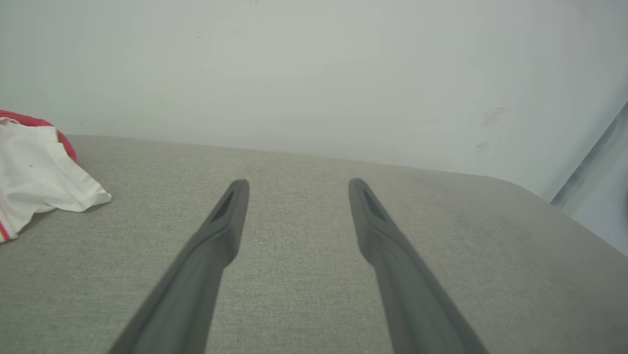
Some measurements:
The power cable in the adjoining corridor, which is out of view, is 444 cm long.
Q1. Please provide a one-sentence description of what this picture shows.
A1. Two gripper fingers extend over a grey, fabric-like surface in front of a pale wall, with a white and red cloth at the left edge.

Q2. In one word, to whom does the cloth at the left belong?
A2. Unknown.

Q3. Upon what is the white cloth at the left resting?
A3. On the grey surface.

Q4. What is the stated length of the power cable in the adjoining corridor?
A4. The power cable is stated to be 444 cm long.

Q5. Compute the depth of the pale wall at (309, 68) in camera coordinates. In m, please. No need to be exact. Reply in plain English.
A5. It's 0.59 m away.

